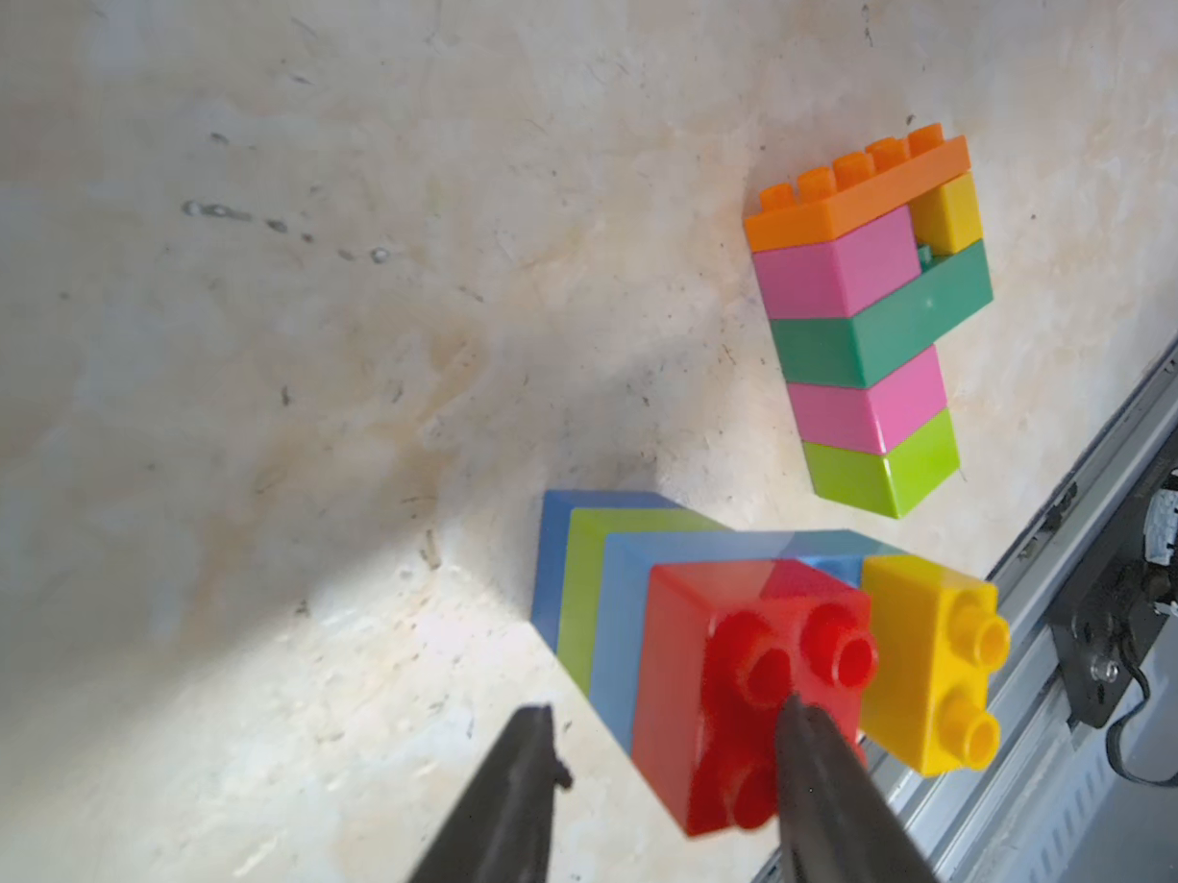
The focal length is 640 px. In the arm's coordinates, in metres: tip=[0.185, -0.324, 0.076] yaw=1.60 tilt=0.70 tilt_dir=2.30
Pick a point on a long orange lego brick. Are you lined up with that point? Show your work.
Long orange lego brick: pixel (891, 172)
Spot straight below the gripper: (648, 726)
Error right in the image ≈ 0.092 m
Error up in the image ≈ 0.092 m
Image right, in the arm's axes = (cos(yaw), sin(yaw)) = (cos(1.60), sin(1.60)) = (-0.029, 1.000)
Image up, in the arm's axes = (-sin(yaw), cos(yaw)) = (-1.000, -0.029)
Move = error right * image right + error up * image up = 0.092 * (-0.029, 1.000) + 0.092 * (-1.000, -0.029) = (-0.095, 0.089) m
Goal = tip + move = (0.185, -0.324) + (-0.095, 0.089) = (0.090, -0.235) m
Distance to move = sqrt((-0.095)^2 + 0.089^2) = 0.130 m
Lined up (within 0.02 m)? 0.130 >= 0.02, so no
